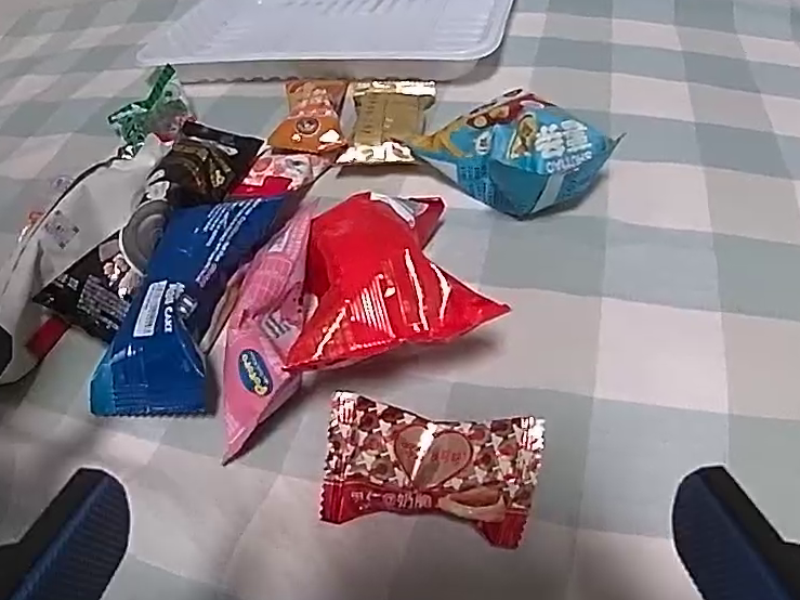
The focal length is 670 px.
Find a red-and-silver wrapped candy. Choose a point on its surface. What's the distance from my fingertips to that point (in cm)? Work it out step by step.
Where the fingertips would meet: pixel (403, 461), depth ~ 12.9 cm
Red-and-silver wrapped candy: pixel (428, 465), depth ~ 21.1 cm
Forward = object depth - fingertip depth = 21.1 - 12.9 = 8.2 cm
Right of the fingertips ~ 0.9 cm
Down from the fingertips ~ 2.5 cm
Straight-line distance = sqrt(forward**2 + right**2 + down**2) = sqrt(8.2**2 + 0.9**2 + 2.5**2) = 8.6 cm
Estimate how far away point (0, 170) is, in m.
0.427
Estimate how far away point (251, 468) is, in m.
0.230
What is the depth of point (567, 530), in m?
0.201
